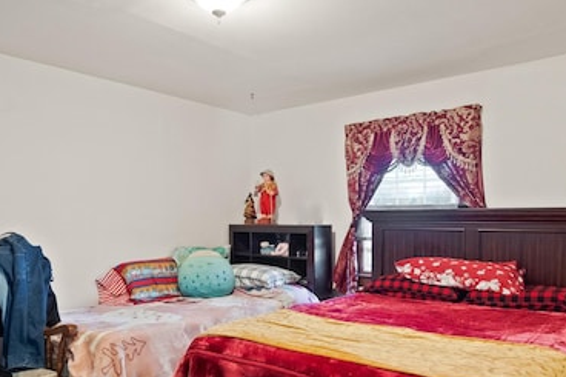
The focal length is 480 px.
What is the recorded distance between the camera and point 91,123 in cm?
387

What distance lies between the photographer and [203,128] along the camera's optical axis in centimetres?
479

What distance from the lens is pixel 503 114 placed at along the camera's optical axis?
3.62 meters

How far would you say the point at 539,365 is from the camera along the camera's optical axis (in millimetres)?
1856

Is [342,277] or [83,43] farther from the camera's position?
[342,277]

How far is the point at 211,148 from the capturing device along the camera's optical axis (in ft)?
15.9

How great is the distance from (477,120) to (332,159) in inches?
53.8

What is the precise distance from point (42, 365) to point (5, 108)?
5.90 feet

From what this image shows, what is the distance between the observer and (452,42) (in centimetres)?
315

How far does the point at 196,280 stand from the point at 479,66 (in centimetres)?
274

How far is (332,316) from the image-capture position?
2738mm

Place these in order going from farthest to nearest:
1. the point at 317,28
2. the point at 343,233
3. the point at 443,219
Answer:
the point at 343,233 → the point at 443,219 → the point at 317,28

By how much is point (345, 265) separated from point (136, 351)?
2.14 m

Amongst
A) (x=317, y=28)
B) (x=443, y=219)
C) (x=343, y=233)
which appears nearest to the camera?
(x=317, y=28)

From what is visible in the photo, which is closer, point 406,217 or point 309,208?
point 406,217

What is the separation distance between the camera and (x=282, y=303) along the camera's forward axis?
3.85 m

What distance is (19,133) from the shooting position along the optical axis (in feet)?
11.3

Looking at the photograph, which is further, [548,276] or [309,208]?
[309,208]

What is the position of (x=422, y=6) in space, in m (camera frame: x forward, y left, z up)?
(2.63, -0.74, 0.96)

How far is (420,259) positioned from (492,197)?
723mm

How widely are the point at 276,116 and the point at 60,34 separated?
2452mm

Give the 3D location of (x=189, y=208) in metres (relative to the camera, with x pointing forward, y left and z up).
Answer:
(4.61, 0.90, -0.20)

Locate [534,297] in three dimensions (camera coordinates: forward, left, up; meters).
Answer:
(3.03, -1.62, -0.71)
